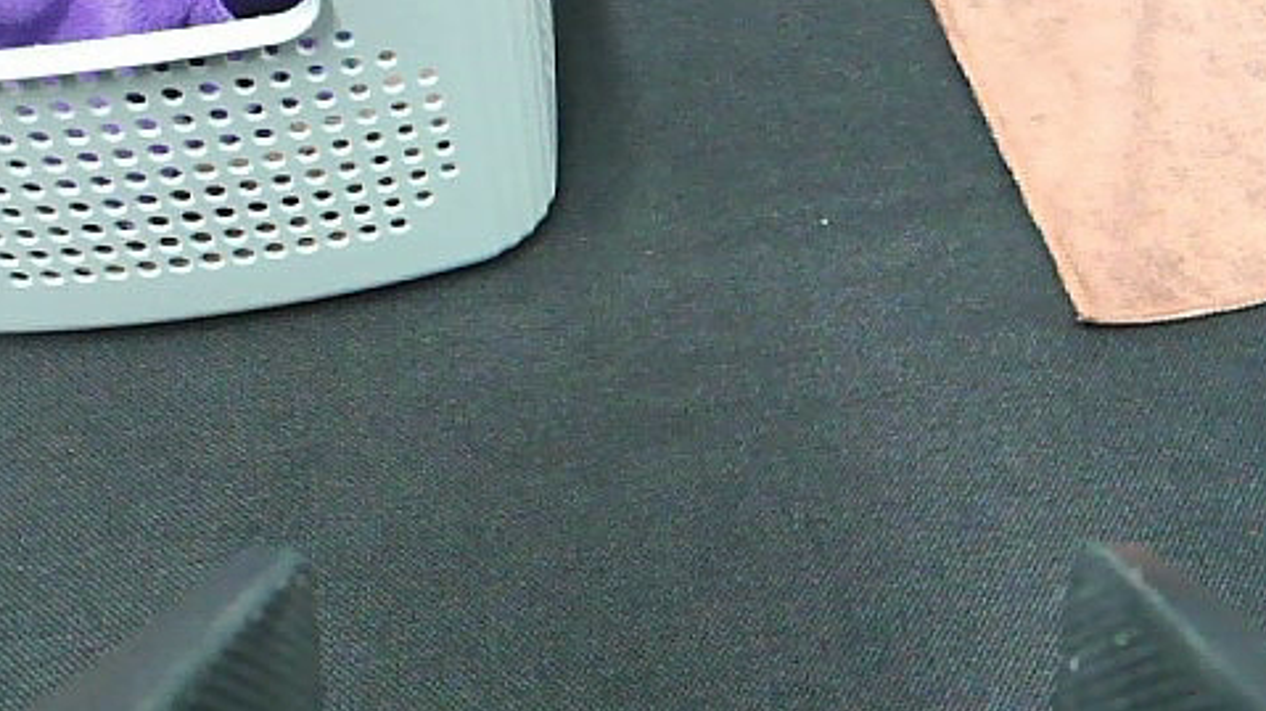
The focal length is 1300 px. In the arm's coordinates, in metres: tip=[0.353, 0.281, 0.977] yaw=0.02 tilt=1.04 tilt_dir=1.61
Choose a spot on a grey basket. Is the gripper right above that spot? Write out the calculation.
Grey basket: pixel (360, 138)
Going straight down, the gripper lands: below the picture
Error right in the picture ≈ -0.104 m
Error up in the picture ≈ 0.246 m
Picture right, in the arm's axes = (cos(yaw), sin(yaw)) = (cos(0.02), sin(0.02)) = (1.000, 0.020)
Picture up, in the arm's axes = (-sin(yaw), cos(yaw)) = (-0.020, 1.000)
Move = error right × picture right + error up × picture up = -0.104 × (1.000, 0.020) + 0.246 × (-0.020, 1.000) = (-0.109, 0.244) m
Goal = tip + move = (0.353, 0.281) + (-0.109, 0.244) = (0.244, 0.525) m
Length of the move = √((-0.109)² + 0.244²) = 0.267 m
Lined up (within 0.02 m)? 0.267 ≥ 0.02, so no
